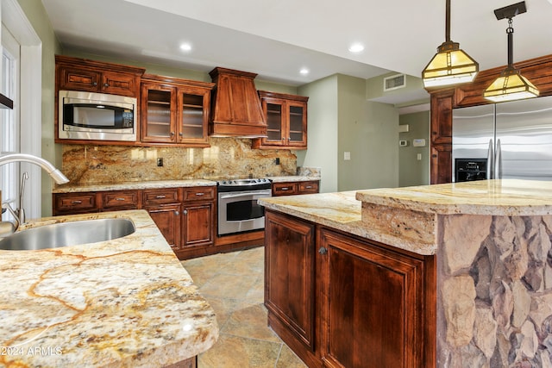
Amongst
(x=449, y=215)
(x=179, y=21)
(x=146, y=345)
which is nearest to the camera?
(x=146, y=345)

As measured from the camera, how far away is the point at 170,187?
11.7ft

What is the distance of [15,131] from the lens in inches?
86.4

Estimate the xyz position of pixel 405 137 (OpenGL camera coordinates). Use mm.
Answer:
(3108, 1115, -7160)

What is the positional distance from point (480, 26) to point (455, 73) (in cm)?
114

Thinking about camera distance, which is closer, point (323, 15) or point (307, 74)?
point (323, 15)

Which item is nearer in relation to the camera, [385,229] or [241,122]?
[385,229]

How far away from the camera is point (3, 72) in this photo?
78.8 inches

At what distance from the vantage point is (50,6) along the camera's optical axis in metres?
2.61

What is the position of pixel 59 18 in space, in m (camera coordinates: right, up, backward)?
(-2.04, 1.56, -2.82)

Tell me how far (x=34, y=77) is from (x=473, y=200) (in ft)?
9.85

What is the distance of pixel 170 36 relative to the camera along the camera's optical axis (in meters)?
3.22

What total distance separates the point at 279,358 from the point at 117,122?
3.04 m

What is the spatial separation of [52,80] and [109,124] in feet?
2.18

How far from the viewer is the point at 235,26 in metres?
2.50

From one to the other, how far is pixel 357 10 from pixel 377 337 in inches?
86.7

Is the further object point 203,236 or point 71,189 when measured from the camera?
point 203,236

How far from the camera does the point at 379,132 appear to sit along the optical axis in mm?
4992

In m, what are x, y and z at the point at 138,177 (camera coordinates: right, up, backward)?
(-1.84, 0.09, -4.01)

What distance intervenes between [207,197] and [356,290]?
8.98ft

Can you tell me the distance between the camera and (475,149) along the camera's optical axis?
3615mm

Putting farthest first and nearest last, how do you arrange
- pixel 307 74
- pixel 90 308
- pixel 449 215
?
pixel 307 74, pixel 449 215, pixel 90 308

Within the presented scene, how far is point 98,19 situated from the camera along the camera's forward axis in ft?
9.34
